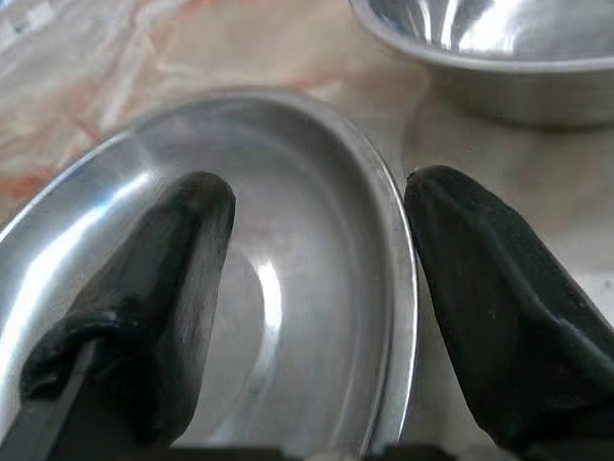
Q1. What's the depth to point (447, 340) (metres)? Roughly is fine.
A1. ~0.08 metres

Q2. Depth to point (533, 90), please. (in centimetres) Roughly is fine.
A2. ~10 centimetres

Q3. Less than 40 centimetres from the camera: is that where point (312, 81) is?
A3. yes

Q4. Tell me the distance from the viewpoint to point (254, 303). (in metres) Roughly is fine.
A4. ~0.14 metres

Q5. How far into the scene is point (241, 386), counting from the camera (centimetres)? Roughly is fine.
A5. ~12 centimetres

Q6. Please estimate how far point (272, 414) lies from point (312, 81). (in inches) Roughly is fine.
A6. ~5 inches

